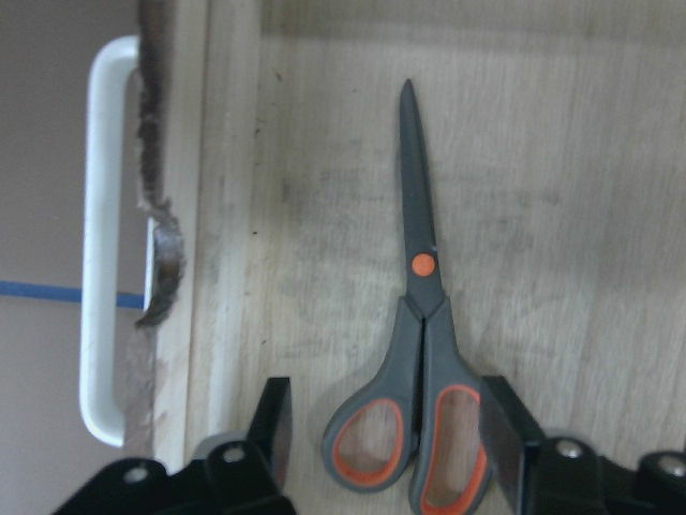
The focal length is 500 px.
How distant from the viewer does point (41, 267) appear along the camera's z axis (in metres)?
0.339

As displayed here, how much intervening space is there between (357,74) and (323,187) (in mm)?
50

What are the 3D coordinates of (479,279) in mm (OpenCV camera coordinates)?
(58, 10, 217)

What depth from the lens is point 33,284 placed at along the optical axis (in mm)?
339

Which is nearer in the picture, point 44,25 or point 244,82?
point 244,82

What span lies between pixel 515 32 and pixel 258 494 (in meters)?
0.198

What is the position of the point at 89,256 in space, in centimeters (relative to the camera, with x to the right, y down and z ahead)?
(-10.1, 0.0, 19.4)

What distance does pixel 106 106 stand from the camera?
190 millimetres

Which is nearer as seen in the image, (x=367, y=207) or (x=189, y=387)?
(x=189, y=387)

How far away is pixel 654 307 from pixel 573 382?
0.047 meters

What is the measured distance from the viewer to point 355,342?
22.3 cm

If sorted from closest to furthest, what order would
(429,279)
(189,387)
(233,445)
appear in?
(233,445) → (189,387) → (429,279)

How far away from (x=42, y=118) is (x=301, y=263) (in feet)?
0.769

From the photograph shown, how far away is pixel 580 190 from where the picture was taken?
0.209m

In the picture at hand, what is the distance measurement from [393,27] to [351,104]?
0.036 m

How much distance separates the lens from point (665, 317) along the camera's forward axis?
212mm

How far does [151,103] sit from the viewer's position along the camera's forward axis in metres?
0.157

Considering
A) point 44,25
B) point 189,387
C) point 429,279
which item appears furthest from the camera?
point 44,25

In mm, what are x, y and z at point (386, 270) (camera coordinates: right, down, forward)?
(17, 7, 219)

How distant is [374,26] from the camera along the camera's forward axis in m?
0.210

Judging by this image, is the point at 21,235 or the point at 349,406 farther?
the point at 21,235

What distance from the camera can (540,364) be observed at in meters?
0.218

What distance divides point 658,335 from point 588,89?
109mm
